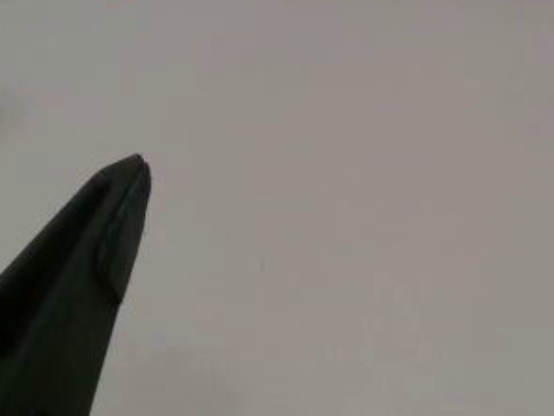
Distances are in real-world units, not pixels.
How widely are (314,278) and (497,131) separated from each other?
18.7 centimetres

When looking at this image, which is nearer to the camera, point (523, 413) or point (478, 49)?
point (523, 413)

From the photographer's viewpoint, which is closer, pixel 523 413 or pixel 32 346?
pixel 32 346

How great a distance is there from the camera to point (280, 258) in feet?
1.216

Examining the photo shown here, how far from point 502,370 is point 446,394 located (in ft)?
0.109

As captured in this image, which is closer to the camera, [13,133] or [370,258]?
[370,258]

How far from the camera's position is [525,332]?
318mm

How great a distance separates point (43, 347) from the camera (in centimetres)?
8.2

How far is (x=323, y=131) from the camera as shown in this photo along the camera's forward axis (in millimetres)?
450

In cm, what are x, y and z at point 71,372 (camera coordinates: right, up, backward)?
(-2.9, -2.4, -9.1)

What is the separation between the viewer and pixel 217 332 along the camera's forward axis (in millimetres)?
339

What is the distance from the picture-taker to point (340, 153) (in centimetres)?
43.0

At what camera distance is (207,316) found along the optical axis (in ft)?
1.140

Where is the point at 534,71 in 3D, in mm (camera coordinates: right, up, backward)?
(214, 113, -479)

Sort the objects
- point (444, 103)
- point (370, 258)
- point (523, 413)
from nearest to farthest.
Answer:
1. point (523, 413)
2. point (370, 258)
3. point (444, 103)

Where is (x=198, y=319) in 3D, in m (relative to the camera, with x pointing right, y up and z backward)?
(-0.043, -0.063, -0.346)

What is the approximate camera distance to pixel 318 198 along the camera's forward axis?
15.79 inches

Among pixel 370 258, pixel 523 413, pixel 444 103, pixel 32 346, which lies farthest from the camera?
pixel 444 103

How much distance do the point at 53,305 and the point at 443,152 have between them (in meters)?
0.370

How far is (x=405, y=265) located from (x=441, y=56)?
23.1 centimetres

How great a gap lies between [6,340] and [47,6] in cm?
62.1

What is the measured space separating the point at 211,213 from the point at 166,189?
1.62 inches

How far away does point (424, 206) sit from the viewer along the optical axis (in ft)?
1.273
